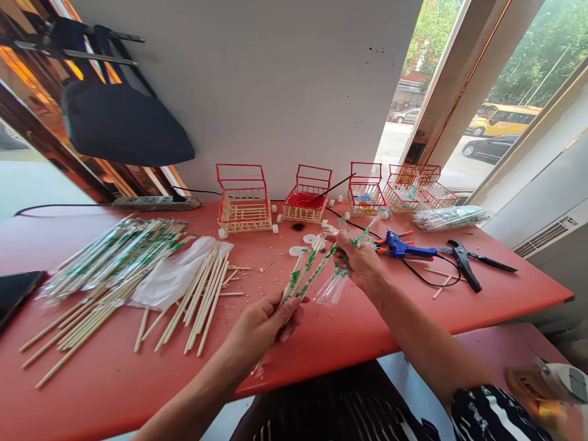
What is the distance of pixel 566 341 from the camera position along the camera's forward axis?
52.1 centimetres

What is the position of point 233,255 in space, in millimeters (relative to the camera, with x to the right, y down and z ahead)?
(-122, 101, 483)

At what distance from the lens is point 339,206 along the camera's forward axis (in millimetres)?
619

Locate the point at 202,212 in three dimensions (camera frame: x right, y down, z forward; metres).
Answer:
(-0.238, -0.028, 0.643)

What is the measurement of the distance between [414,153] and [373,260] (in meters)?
0.96

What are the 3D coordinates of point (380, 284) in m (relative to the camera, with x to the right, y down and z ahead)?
(0.127, 0.128, 0.265)

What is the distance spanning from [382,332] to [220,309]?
26.5cm

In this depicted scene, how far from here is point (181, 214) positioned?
2.079 ft

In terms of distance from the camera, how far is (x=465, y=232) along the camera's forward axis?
19.16 inches

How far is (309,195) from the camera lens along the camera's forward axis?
1.859 ft

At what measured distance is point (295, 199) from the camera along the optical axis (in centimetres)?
57.5

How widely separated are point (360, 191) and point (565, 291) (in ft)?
1.96

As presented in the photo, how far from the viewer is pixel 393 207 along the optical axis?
0.56 metres

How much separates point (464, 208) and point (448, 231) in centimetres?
10.9

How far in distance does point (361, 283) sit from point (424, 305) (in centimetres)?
16.3

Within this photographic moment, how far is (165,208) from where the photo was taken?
25.25 inches

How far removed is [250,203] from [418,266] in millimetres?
485

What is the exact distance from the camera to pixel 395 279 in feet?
1.22
